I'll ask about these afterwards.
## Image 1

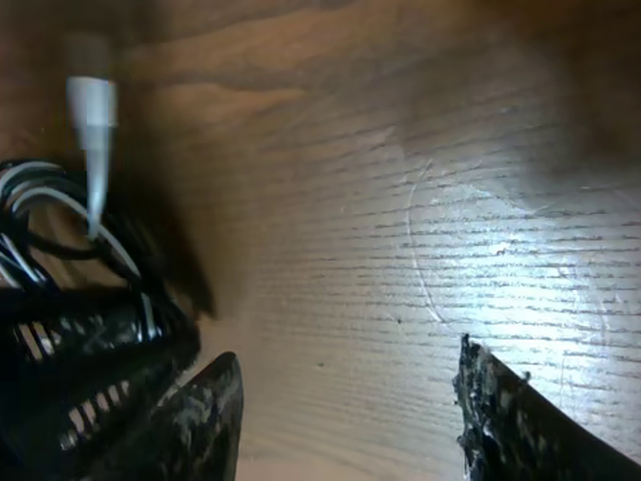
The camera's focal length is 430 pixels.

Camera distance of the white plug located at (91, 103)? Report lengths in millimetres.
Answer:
About 189 millimetres.
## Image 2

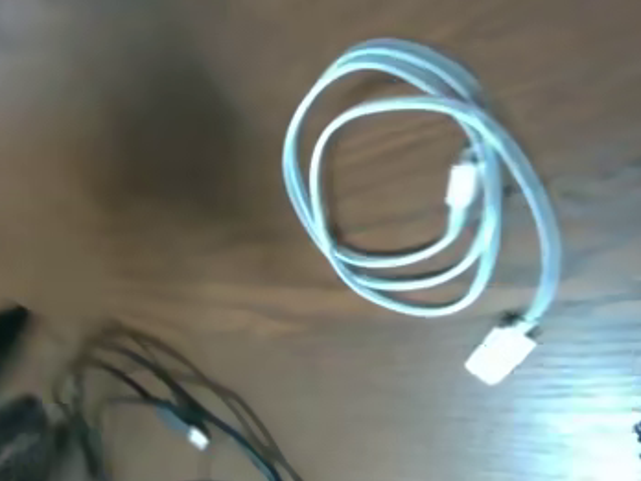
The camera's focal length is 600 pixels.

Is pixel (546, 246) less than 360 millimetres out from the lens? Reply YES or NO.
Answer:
YES.
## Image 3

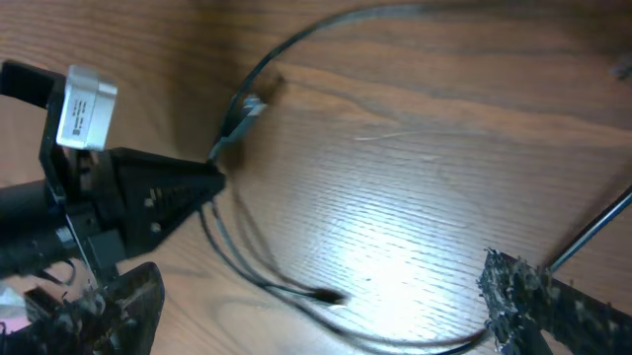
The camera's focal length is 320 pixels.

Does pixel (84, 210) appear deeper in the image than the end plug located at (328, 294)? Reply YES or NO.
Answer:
NO.
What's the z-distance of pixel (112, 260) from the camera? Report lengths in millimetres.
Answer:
About 206 millimetres.
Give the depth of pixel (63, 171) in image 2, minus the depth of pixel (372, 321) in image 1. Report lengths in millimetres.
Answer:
264 millimetres.
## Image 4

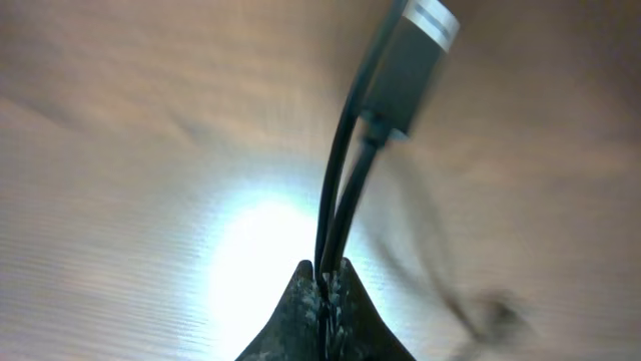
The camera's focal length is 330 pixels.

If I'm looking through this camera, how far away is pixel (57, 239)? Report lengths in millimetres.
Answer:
About 201 millimetres.
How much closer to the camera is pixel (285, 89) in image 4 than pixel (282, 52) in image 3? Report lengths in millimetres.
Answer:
71 millimetres.
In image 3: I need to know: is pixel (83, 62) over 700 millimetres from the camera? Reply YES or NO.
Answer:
NO.
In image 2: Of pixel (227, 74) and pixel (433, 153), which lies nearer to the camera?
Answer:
Pixel (433, 153).
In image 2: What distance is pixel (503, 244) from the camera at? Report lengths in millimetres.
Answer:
About 238 millimetres.
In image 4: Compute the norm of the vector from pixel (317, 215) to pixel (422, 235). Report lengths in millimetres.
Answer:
About 59 millimetres.
